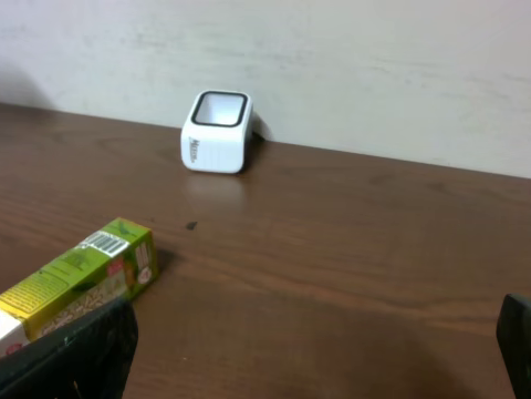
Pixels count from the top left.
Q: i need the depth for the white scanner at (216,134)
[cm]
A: About 48.4 cm
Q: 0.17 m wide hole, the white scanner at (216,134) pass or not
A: Yes
